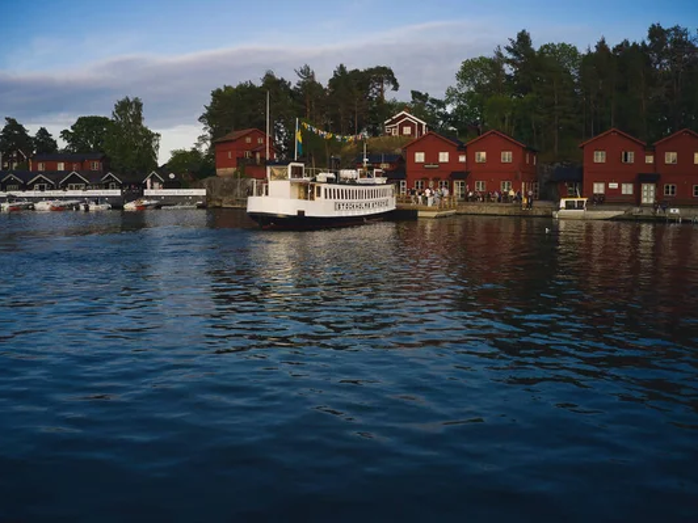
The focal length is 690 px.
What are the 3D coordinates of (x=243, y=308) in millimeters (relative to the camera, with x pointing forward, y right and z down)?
(24064, -3663, 1638)

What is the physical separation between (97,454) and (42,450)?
3.26 ft

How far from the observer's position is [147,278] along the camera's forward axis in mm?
31871

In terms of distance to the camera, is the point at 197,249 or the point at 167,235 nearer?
the point at 197,249

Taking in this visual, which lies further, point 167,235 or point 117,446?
point 167,235

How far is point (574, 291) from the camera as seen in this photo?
2825 centimetres

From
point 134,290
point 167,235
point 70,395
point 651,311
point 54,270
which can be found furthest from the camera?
point 167,235

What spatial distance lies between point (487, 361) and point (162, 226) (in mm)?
60162

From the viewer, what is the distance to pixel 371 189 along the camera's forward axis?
76.0 m

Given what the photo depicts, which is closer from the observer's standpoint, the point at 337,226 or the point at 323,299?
the point at 323,299

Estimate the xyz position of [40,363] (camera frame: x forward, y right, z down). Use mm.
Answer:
(16659, -7427, 2459)

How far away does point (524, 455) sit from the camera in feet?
36.3

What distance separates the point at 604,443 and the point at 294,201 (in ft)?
166

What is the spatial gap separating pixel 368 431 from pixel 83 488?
15.2ft

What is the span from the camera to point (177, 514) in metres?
9.12

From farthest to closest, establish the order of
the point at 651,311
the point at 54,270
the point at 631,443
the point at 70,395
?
the point at 54,270
the point at 651,311
the point at 70,395
the point at 631,443

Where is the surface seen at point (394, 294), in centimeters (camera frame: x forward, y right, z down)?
(2709, 176, 128)

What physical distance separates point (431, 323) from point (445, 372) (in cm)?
578

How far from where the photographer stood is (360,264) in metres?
37.3

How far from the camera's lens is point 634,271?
3437 cm

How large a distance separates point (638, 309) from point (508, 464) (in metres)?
15.5

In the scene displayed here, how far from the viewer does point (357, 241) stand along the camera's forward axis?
5182cm

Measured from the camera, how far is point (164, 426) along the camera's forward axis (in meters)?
12.3
